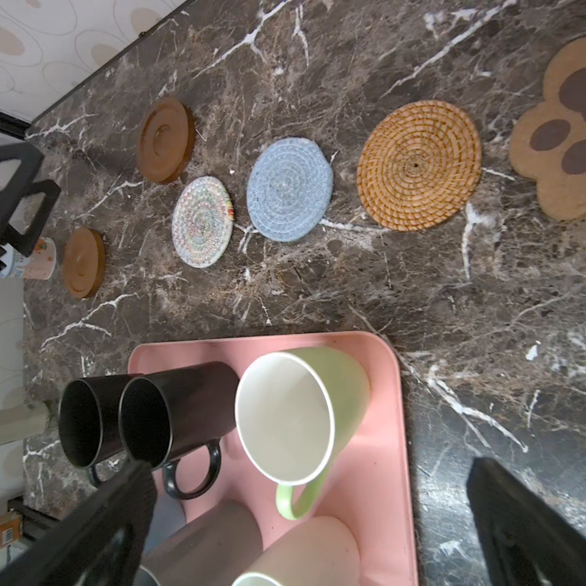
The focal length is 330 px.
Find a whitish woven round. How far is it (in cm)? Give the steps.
Position in the image: (202, 216)
Edge pixels: (193, 266), (211, 177)
Size in the image = sqrt((211 - 193)^2 + (266 - 177)^2) = 91 px
Physical size ≈ 10.6 cm
Distance from the camera = focal length * physical size / size in the image = 330 * 10.6 / 91 = 38.4 cm
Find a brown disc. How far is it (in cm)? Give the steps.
Position in the image: (421, 155)
Edge pixels: (418, 101), (418, 229)
Size in the image = 229 - 101 = 128 px
Physical size ≈ 10.6 cm
Distance from the camera = focal length * physical size / size in the image = 330 * 10.6 / 128 = 27.3 cm
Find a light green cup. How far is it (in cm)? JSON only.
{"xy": [303, 391], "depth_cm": 28.7}
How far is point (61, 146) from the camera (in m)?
0.611
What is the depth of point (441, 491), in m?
0.271
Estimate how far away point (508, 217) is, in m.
0.256
